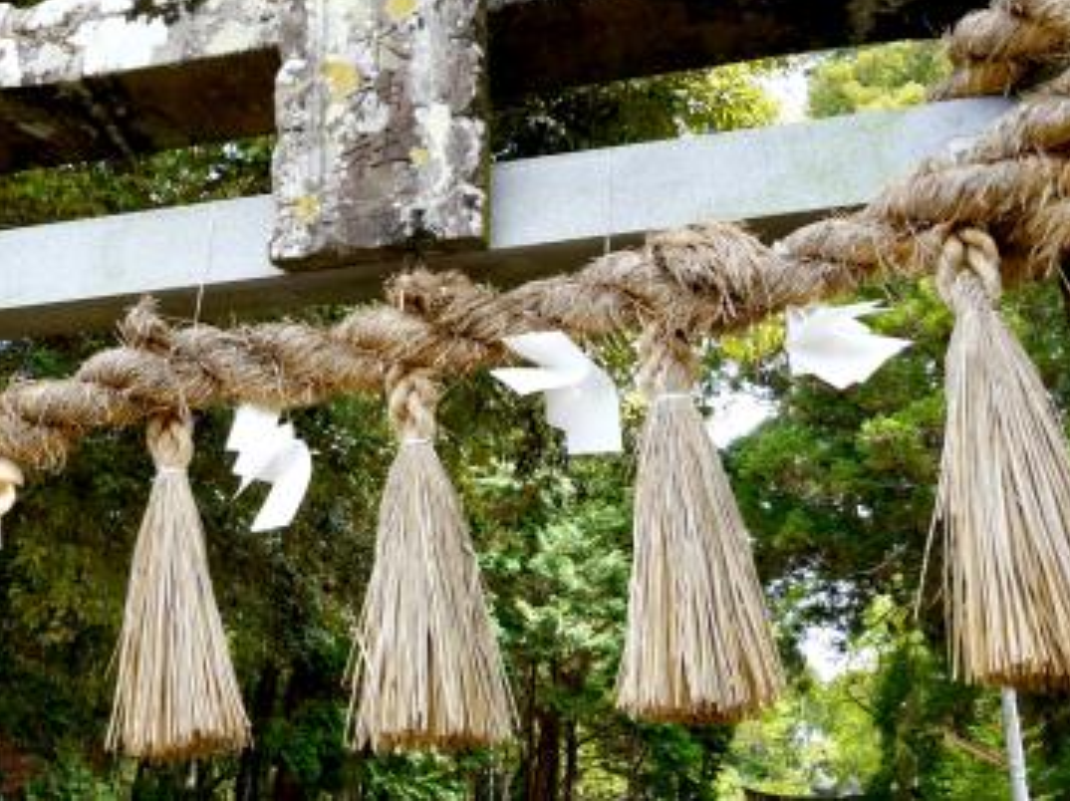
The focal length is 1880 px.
[INFO] the white paper streamer at (270, 464) or the straw tassel at (1020, 512) farther away: the white paper streamer
